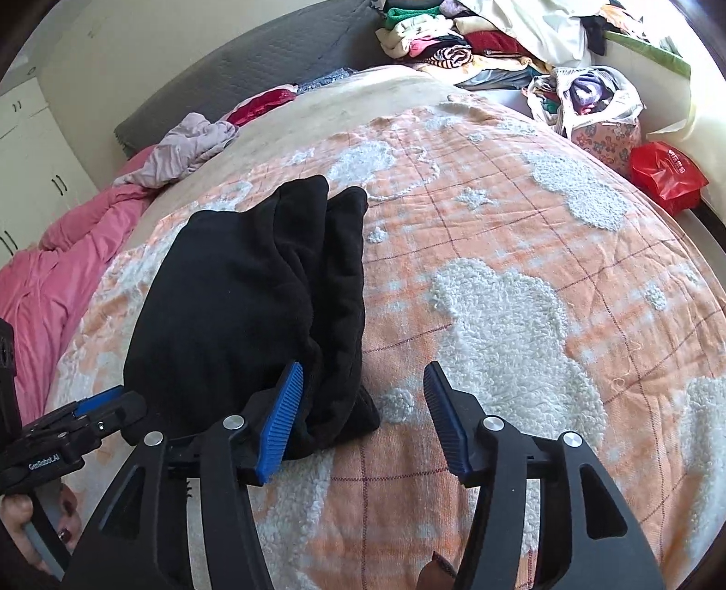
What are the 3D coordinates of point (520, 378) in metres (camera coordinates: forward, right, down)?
(0.123, 0.079, 0.042)

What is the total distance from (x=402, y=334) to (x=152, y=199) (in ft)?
4.23

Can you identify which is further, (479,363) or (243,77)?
(243,77)

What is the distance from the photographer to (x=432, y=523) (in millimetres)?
92

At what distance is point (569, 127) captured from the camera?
0.73m

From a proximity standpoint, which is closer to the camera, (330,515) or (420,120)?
(330,515)

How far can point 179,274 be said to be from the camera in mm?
196

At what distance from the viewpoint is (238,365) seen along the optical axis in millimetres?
130

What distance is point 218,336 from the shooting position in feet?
0.46

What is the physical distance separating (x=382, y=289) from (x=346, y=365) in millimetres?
88

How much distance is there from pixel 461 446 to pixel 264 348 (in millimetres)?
99

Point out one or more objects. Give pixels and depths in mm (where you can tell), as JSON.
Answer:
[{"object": "red bag", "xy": [666, 174]}, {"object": "pink duvet", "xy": [47, 281]}, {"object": "mauve garment", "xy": [190, 147], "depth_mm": 842}]

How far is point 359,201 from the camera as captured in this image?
0.698 feet

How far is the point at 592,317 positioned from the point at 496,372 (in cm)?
7.1

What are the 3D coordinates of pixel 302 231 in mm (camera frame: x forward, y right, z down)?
(191, -42, -44)

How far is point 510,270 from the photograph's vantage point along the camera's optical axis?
16.8 cm

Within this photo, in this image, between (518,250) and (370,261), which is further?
(370,261)

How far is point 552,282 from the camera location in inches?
5.95
